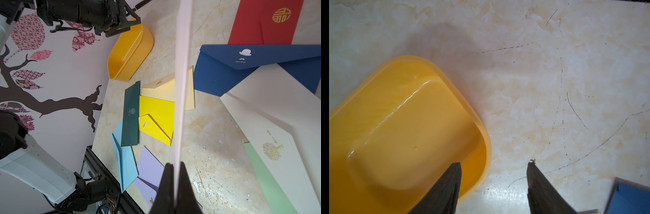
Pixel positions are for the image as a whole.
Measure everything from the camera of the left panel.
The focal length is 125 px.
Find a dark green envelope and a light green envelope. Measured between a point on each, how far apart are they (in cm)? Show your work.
Dark green envelope: pixel (131, 115), depth: about 48.0 cm
Light green envelope: pixel (269, 186), depth: about 19.6 cm
Difference in the image plane: about 32.1 cm
Depth difference = 48.0 - 19.6 = 28.4 cm
Total distance = sqrt(difference in the image plane^2 + depth difference^2) = sqrt(32.1^2 + 28.4^2) = 42.9 cm
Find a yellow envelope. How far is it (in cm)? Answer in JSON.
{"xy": [156, 111], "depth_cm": 39.5}
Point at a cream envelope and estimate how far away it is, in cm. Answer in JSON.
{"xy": [163, 88], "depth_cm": 39.8}
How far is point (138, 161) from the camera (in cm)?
40.5
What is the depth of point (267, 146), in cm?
20.5
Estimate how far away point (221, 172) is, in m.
0.244
